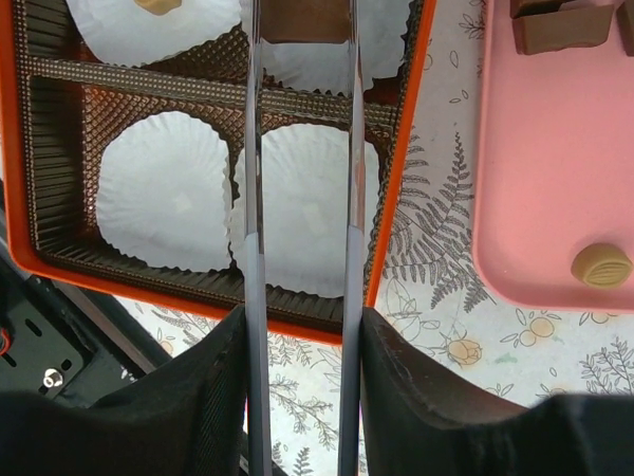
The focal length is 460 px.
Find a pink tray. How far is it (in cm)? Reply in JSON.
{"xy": [616, 145], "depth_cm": 21.8}
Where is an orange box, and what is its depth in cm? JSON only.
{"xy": [66, 94], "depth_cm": 25.3}
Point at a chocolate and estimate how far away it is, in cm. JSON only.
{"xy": [576, 26], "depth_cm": 19.3}
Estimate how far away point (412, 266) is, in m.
0.26
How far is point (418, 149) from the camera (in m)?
0.24
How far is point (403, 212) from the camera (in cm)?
25.2
